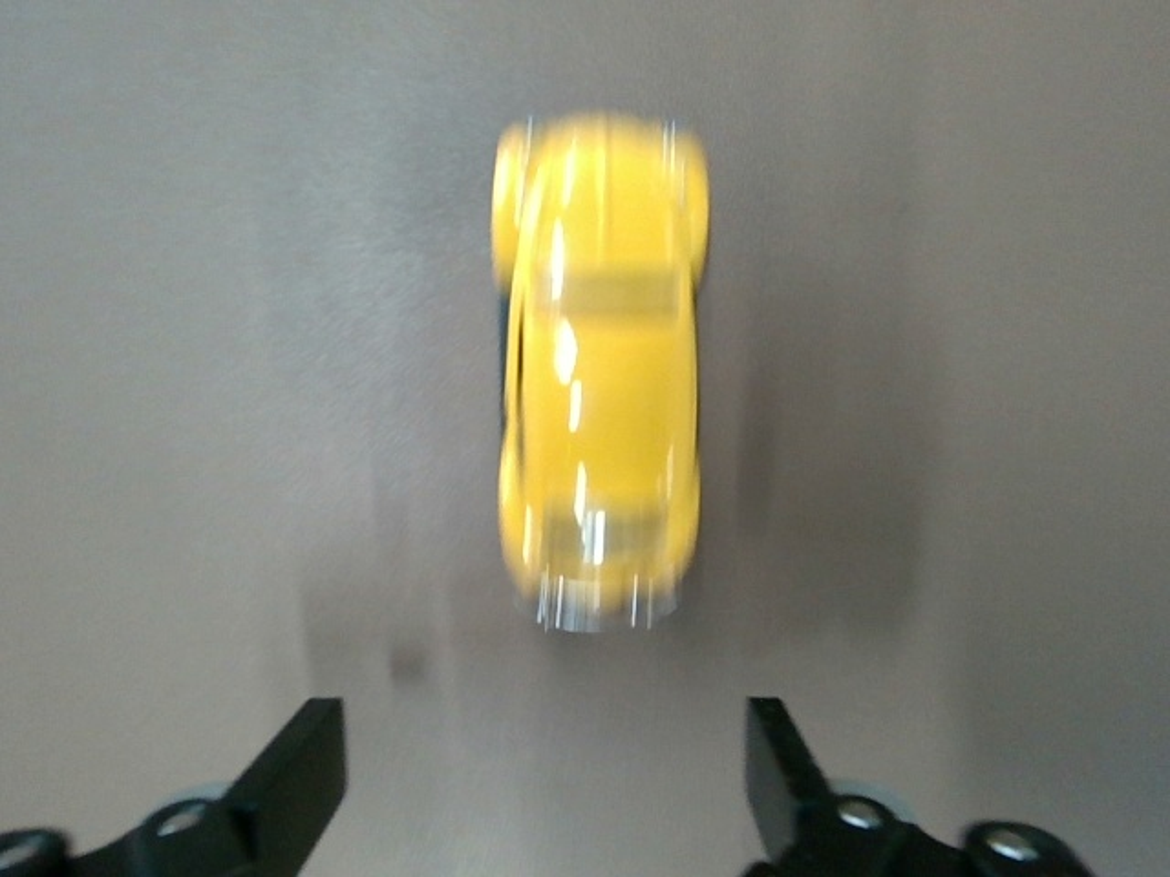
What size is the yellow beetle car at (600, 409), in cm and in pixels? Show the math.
Real size ~ 12.5 cm
Opposite edges: (600, 116), (600, 629)
Size in the image = 629 - 116 = 513 px
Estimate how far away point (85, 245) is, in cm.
16.1
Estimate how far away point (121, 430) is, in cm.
16.7
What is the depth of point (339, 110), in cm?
16.1
